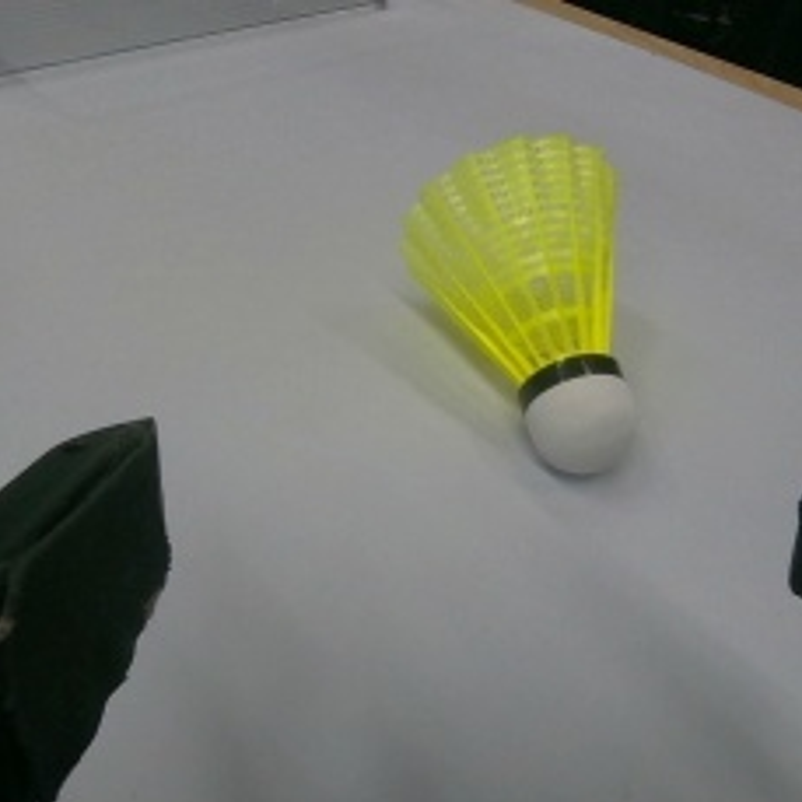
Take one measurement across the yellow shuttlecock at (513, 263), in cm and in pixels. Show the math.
Physical size ≈ 7.3 cm
Edge pixels: (503, 146), (527, 428)
Size in pixels = √((527 − 503)² + (428 − 146)²) = 283 px
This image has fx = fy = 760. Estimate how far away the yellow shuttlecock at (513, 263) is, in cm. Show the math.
Distance = focal length × physical size ÷ size in pixels = 760 × 7.3 ÷ 283 = 19.6 cm
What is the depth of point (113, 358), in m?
0.212
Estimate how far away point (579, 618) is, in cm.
16.6
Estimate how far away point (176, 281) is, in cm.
23.9
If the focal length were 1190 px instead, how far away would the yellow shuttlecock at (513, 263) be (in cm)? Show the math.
Distance = focal length × physical size ÷ size in pixels = 1190 × 7.3 ÷ 283 = 30.7 cm
